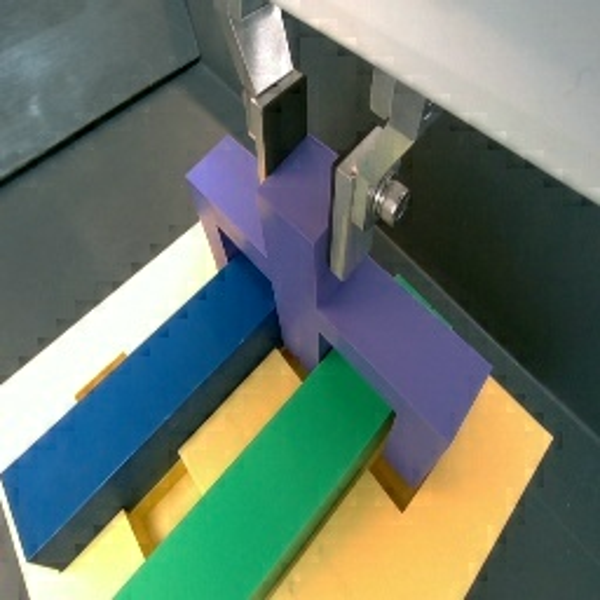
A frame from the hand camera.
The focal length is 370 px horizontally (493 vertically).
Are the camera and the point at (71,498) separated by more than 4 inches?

Yes.

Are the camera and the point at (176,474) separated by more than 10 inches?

No.

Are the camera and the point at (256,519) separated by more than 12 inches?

No.

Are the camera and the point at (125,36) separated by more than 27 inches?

No.

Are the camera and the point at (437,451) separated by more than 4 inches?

Yes.

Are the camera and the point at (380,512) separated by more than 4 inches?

Yes.

